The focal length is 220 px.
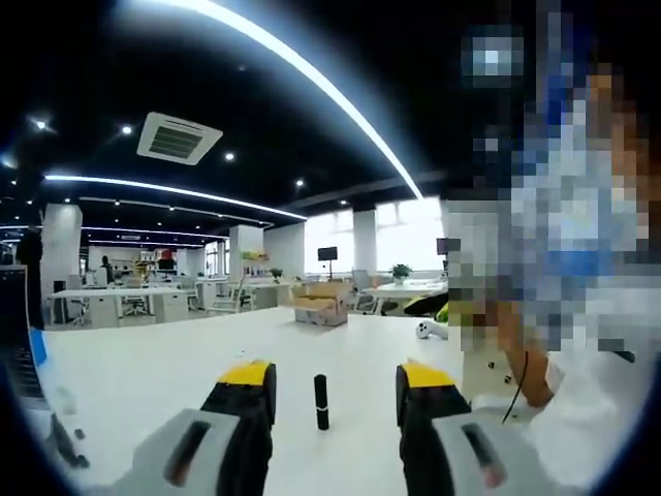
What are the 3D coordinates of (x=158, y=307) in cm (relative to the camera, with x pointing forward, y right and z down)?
(248.1, -272.3, 71.9)

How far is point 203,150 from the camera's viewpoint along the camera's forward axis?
2.094 metres

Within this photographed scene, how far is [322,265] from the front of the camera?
19.280 feet

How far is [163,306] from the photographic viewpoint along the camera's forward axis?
2339 mm

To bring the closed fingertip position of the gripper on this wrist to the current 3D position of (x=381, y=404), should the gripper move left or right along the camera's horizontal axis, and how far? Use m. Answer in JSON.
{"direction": "right", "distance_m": 0.092}

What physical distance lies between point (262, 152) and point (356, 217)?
3131 mm

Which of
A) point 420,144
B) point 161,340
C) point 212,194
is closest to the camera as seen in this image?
point 161,340

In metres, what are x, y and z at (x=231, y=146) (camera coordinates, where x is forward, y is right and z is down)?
(2.714, -1.572, -1.743)

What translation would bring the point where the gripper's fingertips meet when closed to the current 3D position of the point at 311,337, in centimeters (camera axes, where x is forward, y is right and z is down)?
(67.8, -8.9, 24.5)

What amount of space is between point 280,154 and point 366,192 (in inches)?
89.78

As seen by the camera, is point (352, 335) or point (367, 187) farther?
point (367, 187)

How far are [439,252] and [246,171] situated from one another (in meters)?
4.189

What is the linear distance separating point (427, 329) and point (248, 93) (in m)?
2.674

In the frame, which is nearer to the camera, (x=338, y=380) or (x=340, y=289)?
(x=338, y=380)

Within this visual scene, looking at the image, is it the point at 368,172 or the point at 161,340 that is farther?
the point at 368,172

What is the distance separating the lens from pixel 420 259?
4664 mm

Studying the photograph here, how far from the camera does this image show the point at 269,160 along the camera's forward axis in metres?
3.346

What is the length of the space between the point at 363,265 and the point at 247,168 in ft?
11.220

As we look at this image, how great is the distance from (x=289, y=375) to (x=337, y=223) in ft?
18.133

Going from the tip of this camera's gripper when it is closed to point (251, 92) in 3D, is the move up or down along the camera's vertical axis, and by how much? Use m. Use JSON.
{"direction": "up", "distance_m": 1.909}

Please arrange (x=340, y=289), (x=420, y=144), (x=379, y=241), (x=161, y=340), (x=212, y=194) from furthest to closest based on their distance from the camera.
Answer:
(x=379, y=241)
(x=212, y=194)
(x=420, y=144)
(x=340, y=289)
(x=161, y=340)

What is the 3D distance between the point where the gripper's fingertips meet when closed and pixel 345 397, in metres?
0.344

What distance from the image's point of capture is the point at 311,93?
1.931 metres

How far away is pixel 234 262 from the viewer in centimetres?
502.2

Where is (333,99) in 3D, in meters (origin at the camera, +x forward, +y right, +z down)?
(1.683, -0.019, -1.554)

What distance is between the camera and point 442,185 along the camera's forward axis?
167.84 inches

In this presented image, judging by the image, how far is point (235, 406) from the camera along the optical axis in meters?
0.063
